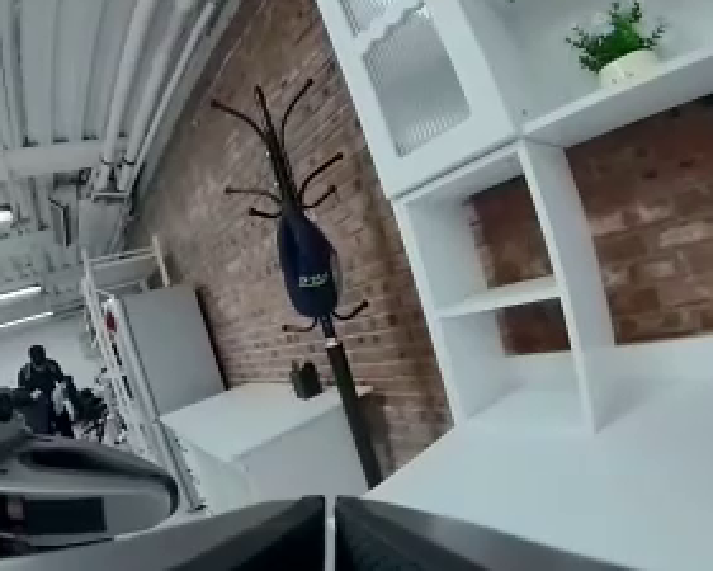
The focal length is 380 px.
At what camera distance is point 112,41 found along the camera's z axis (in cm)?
185.8

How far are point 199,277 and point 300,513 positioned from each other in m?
2.721

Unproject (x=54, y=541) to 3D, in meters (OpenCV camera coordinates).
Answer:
(-0.146, 0.124, 0.131)

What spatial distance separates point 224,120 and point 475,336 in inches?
68.44

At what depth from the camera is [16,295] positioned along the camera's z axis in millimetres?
4055

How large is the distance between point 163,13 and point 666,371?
2406mm

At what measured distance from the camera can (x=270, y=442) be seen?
1.144 meters

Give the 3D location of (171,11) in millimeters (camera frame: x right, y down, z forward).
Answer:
(-911, -1410, 1599)

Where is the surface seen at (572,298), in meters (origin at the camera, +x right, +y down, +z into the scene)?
(0.348, 0.017, 0.579)

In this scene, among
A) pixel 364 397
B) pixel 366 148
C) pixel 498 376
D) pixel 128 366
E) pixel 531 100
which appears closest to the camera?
pixel 531 100

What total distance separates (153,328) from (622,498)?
2525mm

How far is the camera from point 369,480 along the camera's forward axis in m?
1.045

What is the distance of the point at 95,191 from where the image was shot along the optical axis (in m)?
2.845

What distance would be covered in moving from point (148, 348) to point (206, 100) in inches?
61.89

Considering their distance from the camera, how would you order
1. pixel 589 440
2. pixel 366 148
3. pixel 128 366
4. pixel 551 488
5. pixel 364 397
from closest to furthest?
pixel 551 488 → pixel 589 440 → pixel 366 148 → pixel 364 397 → pixel 128 366

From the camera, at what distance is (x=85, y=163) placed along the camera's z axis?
9.028 feet

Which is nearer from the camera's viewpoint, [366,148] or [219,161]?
[366,148]

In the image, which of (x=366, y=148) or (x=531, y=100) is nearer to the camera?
(x=531, y=100)

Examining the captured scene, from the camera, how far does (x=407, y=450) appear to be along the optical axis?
137.1 centimetres

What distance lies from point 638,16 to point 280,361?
1903 millimetres

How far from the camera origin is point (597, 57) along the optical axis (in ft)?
1.885

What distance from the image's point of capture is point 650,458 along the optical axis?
0.450 m

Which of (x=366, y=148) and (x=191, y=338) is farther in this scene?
(x=191, y=338)
